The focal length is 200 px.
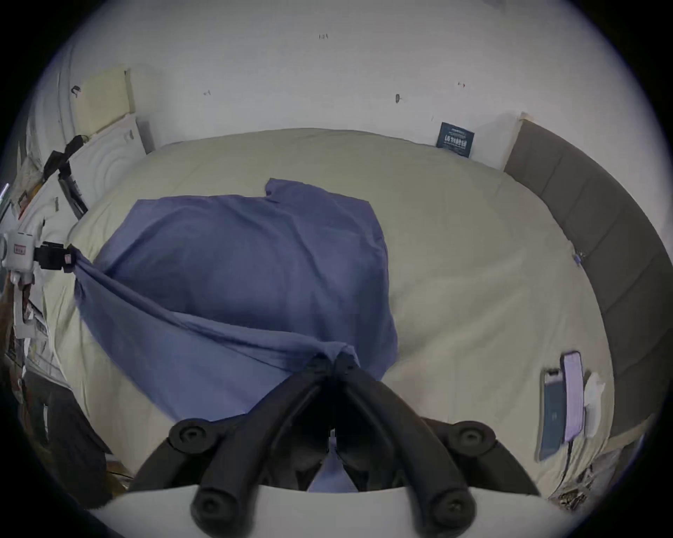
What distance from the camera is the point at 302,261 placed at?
9.64 inches

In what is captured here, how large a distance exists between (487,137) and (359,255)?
99.8 cm

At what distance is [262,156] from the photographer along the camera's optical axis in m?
0.501

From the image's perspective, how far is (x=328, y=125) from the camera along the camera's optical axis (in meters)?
0.765

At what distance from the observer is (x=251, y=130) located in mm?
807

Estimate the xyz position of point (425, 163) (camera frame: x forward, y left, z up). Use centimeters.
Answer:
(52.0, -27.3, 32.9)

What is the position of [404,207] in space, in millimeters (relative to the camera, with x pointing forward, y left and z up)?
(344, -126, 115)

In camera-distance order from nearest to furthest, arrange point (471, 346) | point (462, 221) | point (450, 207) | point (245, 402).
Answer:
point (245, 402), point (471, 346), point (462, 221), point (450, 207)

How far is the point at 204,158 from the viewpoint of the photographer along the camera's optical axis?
527 mm

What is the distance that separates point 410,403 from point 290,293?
0.174 meters

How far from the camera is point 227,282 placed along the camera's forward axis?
8.80 inches

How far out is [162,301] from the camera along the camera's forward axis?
20.0cm

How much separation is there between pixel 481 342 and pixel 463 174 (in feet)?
1.752

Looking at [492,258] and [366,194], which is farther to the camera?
[366,194]

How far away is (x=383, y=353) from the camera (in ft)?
0.615

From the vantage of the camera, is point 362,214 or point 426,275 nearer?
point 426,275

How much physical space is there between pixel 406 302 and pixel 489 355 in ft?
0.431

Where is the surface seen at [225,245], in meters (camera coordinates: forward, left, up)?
(0.258, 0.159, 0.035)

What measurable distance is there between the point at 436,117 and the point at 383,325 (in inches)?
37.28

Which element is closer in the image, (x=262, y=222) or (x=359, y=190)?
(x=262, y=222)

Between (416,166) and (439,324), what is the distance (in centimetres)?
46.6

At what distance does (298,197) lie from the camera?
30.7 cm

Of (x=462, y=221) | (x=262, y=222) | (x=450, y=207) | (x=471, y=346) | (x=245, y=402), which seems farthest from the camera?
(x=450, y=207)
